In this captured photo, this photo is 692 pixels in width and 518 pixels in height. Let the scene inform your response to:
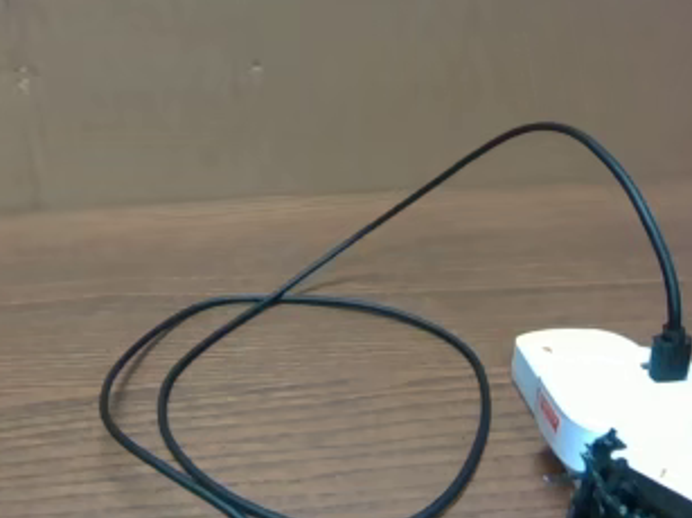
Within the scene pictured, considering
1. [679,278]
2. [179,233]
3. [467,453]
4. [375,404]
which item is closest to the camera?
[467,453]

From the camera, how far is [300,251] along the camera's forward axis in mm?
545

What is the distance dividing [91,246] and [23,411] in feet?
0.641

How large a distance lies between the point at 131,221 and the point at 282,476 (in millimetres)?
310

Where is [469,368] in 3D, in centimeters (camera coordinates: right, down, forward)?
(6.6, 6.0, 42.5)

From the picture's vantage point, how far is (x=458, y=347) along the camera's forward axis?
1.451ft

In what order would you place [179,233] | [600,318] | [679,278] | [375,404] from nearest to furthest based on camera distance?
[375,404], [600,318], [679,278], [179,233]

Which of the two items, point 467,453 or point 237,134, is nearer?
point 467,453

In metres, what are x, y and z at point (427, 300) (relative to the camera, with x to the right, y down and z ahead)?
(0.050, 0.026, 0.487)

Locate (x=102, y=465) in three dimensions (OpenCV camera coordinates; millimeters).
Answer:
(-119, 101, 347)

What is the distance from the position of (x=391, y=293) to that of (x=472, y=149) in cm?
20.4

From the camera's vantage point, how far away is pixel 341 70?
0.596 metres

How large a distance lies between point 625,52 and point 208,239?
1.205ft

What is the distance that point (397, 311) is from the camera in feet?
1.542

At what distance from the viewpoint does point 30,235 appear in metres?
0.564

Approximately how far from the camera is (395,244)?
0.557m

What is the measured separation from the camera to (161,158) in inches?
23.91

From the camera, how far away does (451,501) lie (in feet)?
1.113

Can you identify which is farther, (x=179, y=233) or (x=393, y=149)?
(x=393, y=149)

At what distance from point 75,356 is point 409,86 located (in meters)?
0.347

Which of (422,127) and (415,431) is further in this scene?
(422,127)

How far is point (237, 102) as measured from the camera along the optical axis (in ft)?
1.951

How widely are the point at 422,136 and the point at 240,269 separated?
8.28 inches
